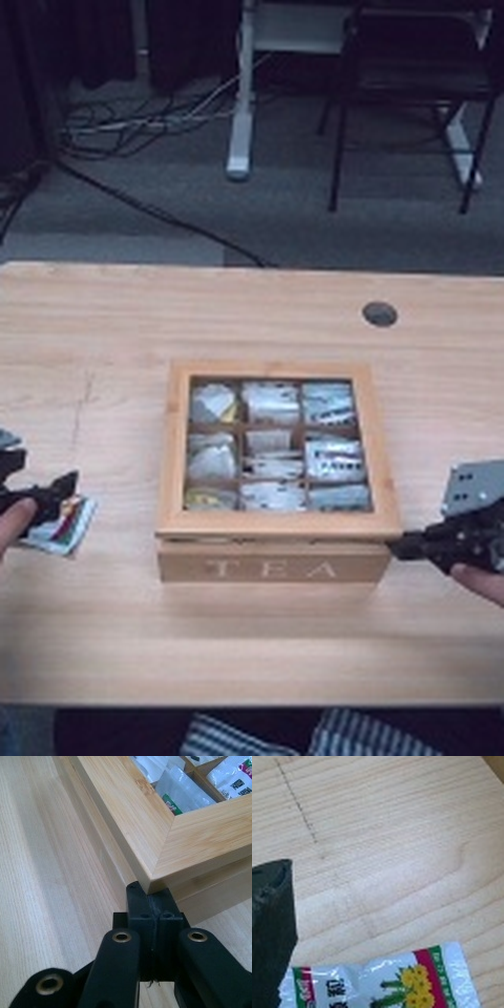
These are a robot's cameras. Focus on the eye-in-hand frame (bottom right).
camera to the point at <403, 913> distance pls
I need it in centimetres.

18.4 cm from the camera.

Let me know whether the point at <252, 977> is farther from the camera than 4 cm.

Yes.

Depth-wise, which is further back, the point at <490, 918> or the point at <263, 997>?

It would be the point at <490, 918>.

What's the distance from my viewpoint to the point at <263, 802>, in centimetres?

Approximately 21.2 cm.

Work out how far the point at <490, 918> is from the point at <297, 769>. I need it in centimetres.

Approximately 13.2 cm.

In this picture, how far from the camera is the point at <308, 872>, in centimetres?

Roughly 19.2 cm.

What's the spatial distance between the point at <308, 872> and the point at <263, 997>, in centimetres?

Around 11.1 cm.

